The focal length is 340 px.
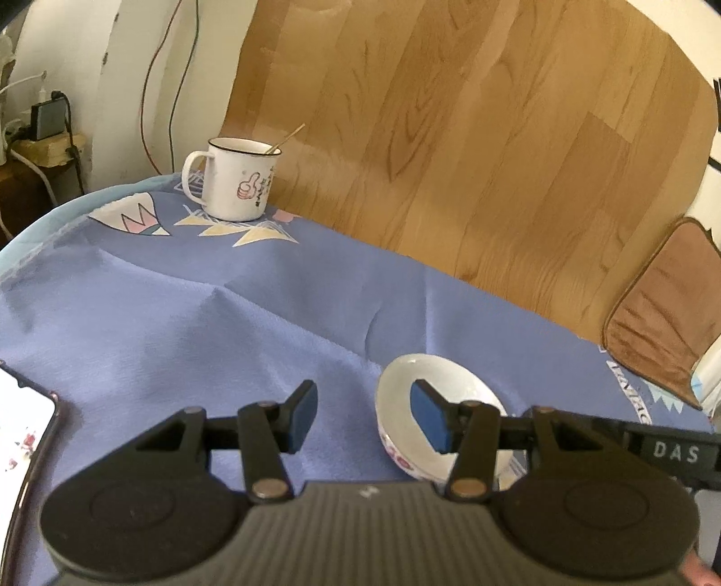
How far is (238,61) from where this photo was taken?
0.376 metres

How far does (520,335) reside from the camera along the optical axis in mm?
374

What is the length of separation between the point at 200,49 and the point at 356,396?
55.4 cm

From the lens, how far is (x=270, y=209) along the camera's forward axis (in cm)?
41.9

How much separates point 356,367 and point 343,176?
0.316 meters

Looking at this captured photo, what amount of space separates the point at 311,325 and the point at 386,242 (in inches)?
9.55

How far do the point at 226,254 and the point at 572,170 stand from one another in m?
0.469

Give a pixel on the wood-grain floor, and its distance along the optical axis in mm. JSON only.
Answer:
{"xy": [496, 135], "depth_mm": 396}

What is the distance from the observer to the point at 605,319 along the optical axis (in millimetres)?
497

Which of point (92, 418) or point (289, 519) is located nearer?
point (289, 519)

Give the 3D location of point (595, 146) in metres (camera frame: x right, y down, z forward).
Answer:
(0.332, -0.237, 0.366)

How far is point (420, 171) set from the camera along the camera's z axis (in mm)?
443

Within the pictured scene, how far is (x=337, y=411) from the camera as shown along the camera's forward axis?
8.21 inches

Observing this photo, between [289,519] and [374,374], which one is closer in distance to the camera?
[289,519]

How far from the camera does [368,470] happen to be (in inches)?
7.04

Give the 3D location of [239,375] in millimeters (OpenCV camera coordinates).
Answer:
(-79, 41, 192)

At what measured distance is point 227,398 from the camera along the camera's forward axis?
175 millimetres

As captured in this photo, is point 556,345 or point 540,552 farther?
point 556,345
